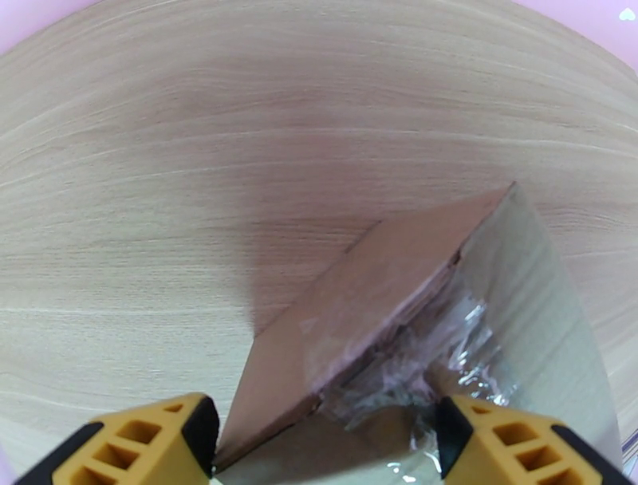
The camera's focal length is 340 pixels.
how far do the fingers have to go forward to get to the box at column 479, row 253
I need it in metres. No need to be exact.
Approximately 0.02 metres.
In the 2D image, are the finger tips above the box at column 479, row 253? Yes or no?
No.
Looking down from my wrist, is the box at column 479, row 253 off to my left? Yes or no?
No.
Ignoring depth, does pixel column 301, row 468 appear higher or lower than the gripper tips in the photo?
Lower.
